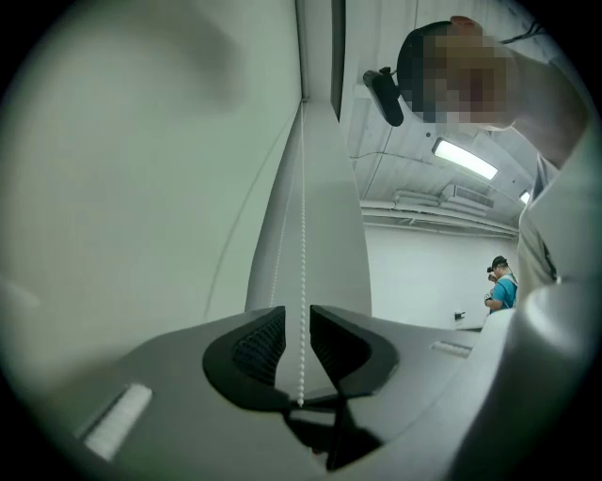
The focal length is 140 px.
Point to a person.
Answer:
[498, 286]

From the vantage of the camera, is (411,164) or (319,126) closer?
(319,126)

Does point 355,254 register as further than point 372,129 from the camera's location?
No

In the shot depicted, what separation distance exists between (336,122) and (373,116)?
99.6cm

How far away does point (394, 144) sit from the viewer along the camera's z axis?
1.242 metres

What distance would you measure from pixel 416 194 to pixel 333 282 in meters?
2.413

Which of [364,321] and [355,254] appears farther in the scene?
[355,254]

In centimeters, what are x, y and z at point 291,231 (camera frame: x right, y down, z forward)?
(-1.7, -1.6, 29.0)

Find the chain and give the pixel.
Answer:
[303,236]

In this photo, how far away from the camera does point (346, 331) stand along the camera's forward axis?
0.067 metres

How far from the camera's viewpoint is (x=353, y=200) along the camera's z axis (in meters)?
0.318

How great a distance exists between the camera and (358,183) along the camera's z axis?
1.852 meters

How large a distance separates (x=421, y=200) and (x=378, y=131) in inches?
51.05

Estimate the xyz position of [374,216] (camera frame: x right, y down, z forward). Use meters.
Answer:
(1.206, -0.364, 2.094)

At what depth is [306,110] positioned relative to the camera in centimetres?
66.3

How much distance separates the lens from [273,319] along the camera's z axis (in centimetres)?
9.5

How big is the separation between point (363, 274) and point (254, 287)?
199 mm

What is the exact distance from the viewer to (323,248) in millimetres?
270

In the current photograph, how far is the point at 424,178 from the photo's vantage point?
59.70 inches
